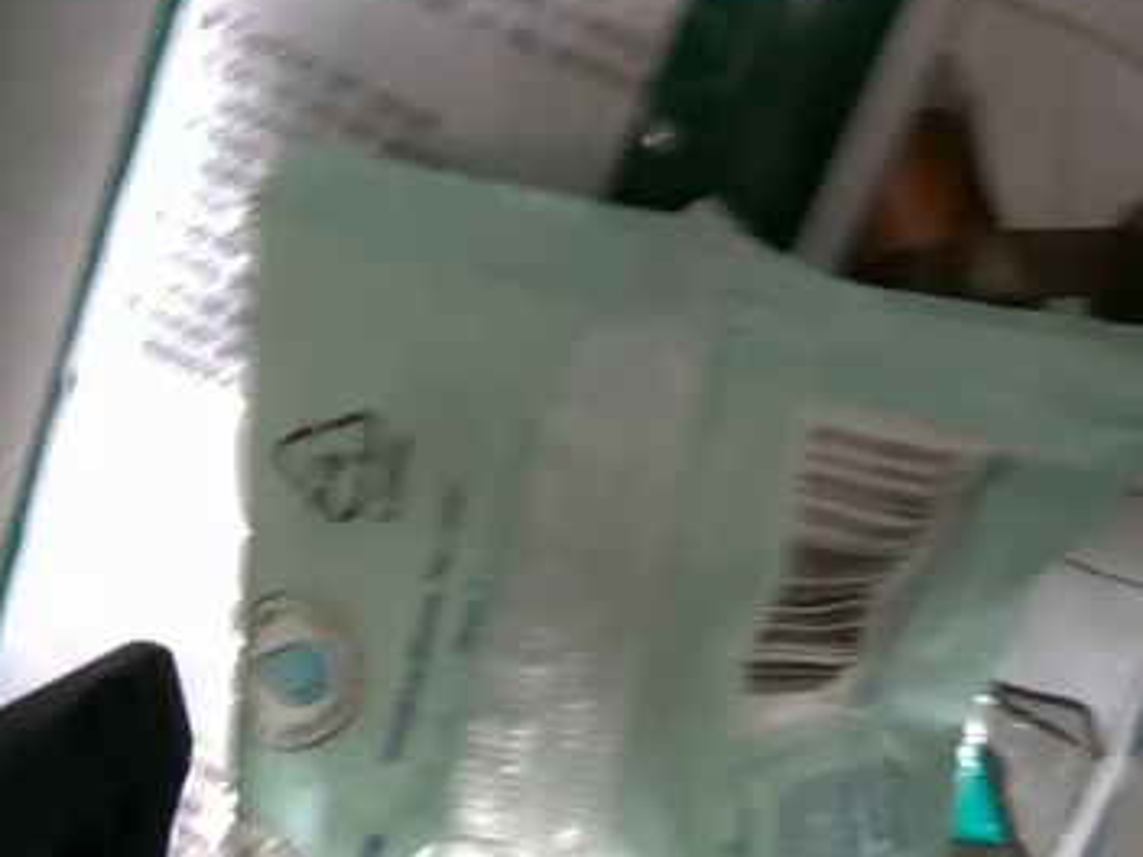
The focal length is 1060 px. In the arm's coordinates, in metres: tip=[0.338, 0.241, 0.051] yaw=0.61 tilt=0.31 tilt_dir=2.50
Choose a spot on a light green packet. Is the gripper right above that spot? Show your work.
Light green packet: at (745, 472)
Where the gripper would land: (694, 601)
Offset right in the image ≈ 0.005 m
Offset up in the image ≈ 0.020 m
Image right, in the arm's axes = (cos(yaw), sin(yaw)) = (cos(0.61), sin(0.61)) = (0.820, 0.573)
Image up, in the arm's axes = (-sin(yaw), cos(yaw)) = (-0.573, 0.820)
Move = offset right · image right + offset up · image up = 0.005 · (0.820, 0.573) + 0.020 · (-0.573, 0.820) = (-0.007, 0.019) m
Target = tip + move = (0.338, 0.241) + (-0.007, 0.019) = (0.331, 0.260) m
Length of the move = √((-0.007)² + 0.019²) = 0.02025 m
Lined up (within 0.02 m)? 0.02025 ≥ 0.02, so no
